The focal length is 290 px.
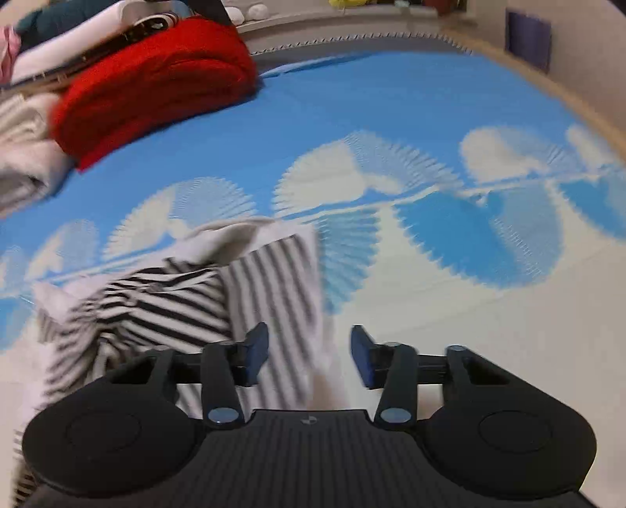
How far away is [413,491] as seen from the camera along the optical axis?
0.036m

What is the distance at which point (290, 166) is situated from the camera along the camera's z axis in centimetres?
43.5

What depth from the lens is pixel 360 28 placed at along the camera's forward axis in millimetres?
867

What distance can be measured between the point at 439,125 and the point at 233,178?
0.377 meters

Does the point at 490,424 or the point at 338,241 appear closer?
the point at 490,424

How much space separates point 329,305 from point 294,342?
0.054 m

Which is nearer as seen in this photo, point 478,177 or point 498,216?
point 498,216

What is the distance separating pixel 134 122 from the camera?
1.920ft

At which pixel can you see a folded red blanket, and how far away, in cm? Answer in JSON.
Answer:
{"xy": [156, 86], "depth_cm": 51.5}

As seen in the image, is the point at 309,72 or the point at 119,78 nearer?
the point at 119,78

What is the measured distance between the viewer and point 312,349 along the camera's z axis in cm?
26.3

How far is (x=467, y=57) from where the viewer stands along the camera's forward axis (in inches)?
27.37

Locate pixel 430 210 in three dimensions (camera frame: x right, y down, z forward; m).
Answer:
(0.148, -0.067, 0.341)

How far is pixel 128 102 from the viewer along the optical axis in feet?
1.719

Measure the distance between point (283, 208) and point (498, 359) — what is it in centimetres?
31.3

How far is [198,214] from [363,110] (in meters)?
0.366

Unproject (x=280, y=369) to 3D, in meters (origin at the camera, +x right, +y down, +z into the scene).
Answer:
(-0.028, 0.096, 0.250)

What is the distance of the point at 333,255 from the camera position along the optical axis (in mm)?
326
